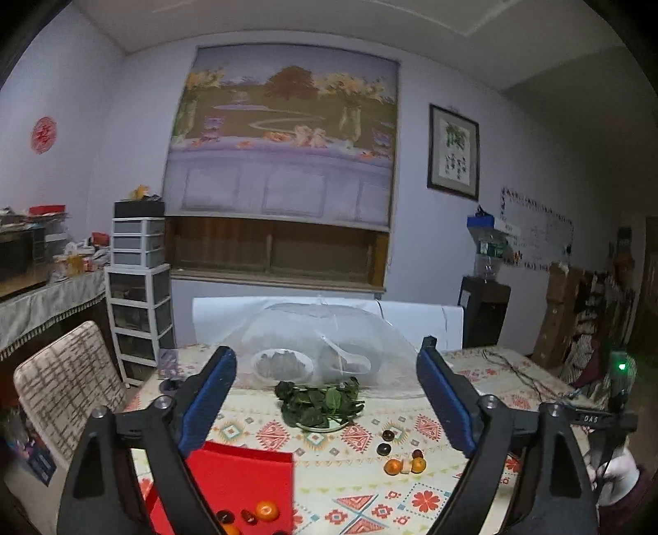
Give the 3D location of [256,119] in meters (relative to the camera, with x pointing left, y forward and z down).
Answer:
(0.463, 1.365, -1.034)

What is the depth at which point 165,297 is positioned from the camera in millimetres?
1422

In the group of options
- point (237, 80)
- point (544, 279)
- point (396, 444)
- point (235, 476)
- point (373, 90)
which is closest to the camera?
point (235, 476)

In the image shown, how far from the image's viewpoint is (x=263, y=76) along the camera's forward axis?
1291mm

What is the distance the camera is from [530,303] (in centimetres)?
200.9

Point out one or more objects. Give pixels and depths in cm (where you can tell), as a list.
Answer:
- patterned bench (411, 494)
- shallow red tray (247, 473): 34.4 cm

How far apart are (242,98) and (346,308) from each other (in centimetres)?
154.6

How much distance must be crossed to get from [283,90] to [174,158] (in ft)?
2.841

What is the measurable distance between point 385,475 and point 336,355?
0.399 m

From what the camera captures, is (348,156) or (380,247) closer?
(348,156)

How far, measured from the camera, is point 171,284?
1507 millimetres

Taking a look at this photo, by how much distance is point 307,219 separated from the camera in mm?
1541

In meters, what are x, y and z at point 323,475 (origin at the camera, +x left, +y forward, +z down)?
(0.007, 0.371, 0.370)

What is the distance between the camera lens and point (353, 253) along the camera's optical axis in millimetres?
1756

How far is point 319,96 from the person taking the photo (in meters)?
1.383

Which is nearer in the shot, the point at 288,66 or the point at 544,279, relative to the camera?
the point at 288,66

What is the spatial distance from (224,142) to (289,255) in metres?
0.899

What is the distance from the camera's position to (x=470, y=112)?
1.549 m
